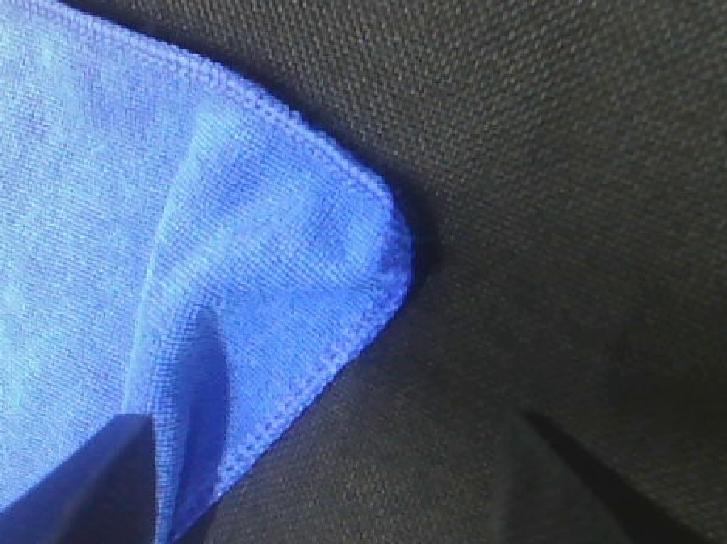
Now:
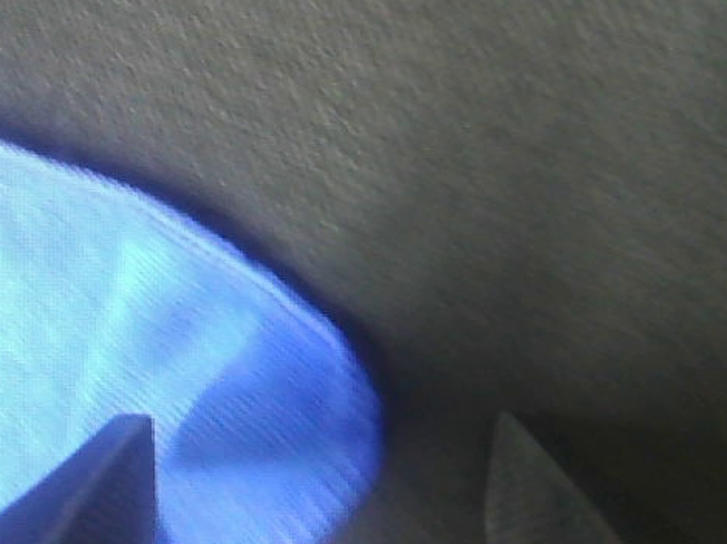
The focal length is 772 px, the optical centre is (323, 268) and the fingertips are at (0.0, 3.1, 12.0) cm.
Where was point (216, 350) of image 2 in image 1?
[273, 198]
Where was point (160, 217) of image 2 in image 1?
[230, 83]
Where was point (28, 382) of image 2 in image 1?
[105, 229]
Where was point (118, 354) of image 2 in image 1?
[188, 202]
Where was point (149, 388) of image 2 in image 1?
[215, 231]
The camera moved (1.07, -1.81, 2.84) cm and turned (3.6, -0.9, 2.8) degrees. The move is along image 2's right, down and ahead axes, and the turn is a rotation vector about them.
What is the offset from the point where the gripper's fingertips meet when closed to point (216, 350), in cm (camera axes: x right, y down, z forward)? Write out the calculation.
Same point in image 1: (273, 198)
Lens distortion: small
Without the rotation = (273, 198) rotated by (-3.6, 0.9, -2.8) degrees = (283, 249)
Disparity in y = 249 − 350 = -101 px
Pixels from centre = 249 − 268 = -19 px
Depth = (focal length × move down − pixels from centre × move ahead) ÷ disparity = (772 × (-1.81) − (-19) × 2.84) ÷ (-101) = (-1397.32 − (-53.96)) ÷ (-101) = -1343.36 ÷ (-101) = 13.3 cm
Right of the camera = (x − centre x) × depth ÷ focal length = (216 − 323) × 13.3 ÷ 772 = -1.8 cm
Down from the camera = (y − centre y) × depth ÷ focal length = (350 − 268) × 13.3 ÷ 772 = 1.4 cm
Offset = (right, down, depth) − fingertips = (-1.8, 1.4, 13.3) − (0.0, 3.1, 12.0) = (-1.8, -1.7, 1.3) cm
Would closing now pinch that exact spot? no
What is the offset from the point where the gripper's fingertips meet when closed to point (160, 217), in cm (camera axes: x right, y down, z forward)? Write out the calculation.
Same point in image 1: (230, 83)
Lens distortion: small
Without the rotation = (230, 83) rotated by (-3.6, 0.9, -2.8) degrees = (236, 138)
Disparity in y = 138 − 217 = -79 px
Pixels from centre = 138 − 268 = -130 px
Depth = (focal length × move down − pixels from centre × move ahead) ÷ disparity = (772 × (-1.81) − (-130) × 2.84) ÷ (-79) = (-1397.32 − (-369.2)) ÷ (-79) = -1028.12 ÷ (-79) = 13.0 cm
Right of the camera = (x − centre x) × depth ÷ focal length = (160 − 323) × 13.0 ÷ 772 = -2.7 cm
Down from the camera = (y − centre y) × depth ÷ focal length = (217 − 268) × 13.0 ÷ 772 = -0.9 cm
Offset = (right, down, depth) − fingertips = (-2.7, -0.9, 13.0) − (0.0, 3.1, 12.0) = (-2.7, -4.0, 1.0) cm
Would closing now pinch that exact spot? no
